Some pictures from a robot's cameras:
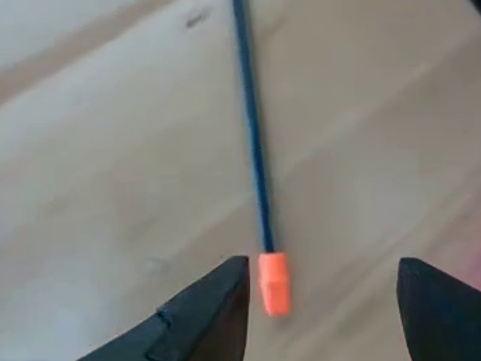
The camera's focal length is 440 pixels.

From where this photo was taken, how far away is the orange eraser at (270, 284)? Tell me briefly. About 7.1 inches.
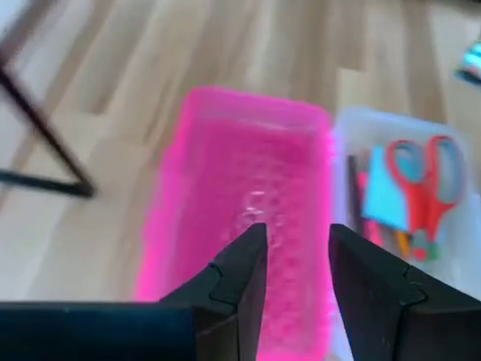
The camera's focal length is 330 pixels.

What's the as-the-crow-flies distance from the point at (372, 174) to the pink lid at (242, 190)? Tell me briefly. ~4.7 inches
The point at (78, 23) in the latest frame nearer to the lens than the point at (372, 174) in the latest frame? nope
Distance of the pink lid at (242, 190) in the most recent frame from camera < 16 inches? yep
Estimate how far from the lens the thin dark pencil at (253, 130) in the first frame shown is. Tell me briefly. Its depth is about 7.5 inches.
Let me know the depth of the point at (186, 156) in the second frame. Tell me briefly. Looks like 11.8 inches.
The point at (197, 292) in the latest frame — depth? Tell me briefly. Estimated at 2.5 inches.
